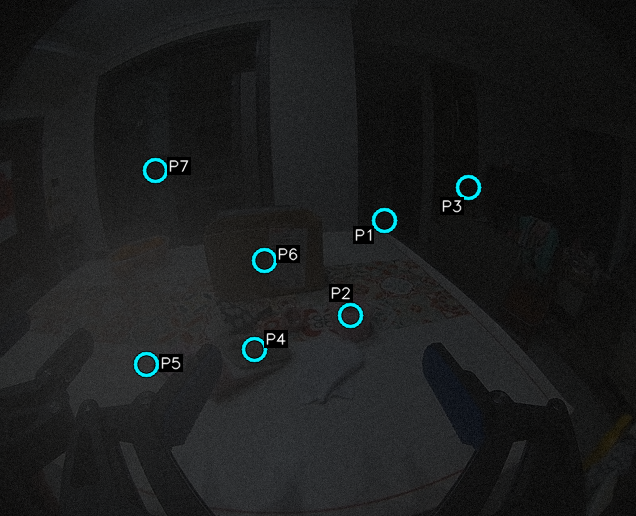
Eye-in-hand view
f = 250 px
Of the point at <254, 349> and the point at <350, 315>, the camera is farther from the point at <350, 315>.
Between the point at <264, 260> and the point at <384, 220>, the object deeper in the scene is the point at <384, 220>.
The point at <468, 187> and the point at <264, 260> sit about 289 cm from each other.
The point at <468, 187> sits 243 cm from the camera.
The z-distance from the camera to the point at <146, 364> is 31 cm.
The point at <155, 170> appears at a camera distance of 147 cm.
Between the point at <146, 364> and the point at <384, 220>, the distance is 378 cm.
